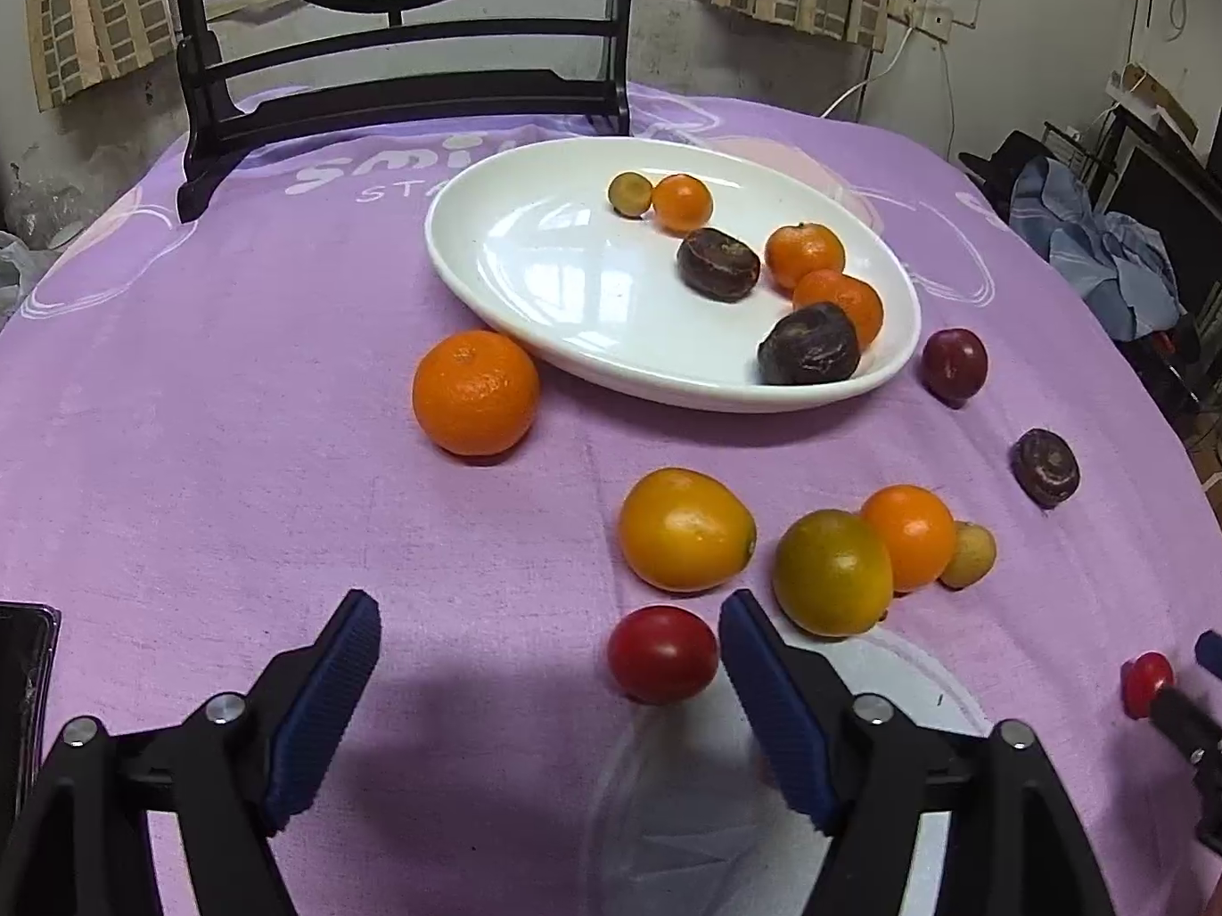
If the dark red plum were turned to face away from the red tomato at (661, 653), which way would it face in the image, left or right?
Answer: Right.
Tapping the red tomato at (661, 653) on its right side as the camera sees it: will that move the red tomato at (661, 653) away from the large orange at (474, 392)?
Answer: No.
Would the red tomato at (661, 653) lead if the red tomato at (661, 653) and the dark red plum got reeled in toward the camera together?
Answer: Yes.
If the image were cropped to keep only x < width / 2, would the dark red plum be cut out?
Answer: Yes.
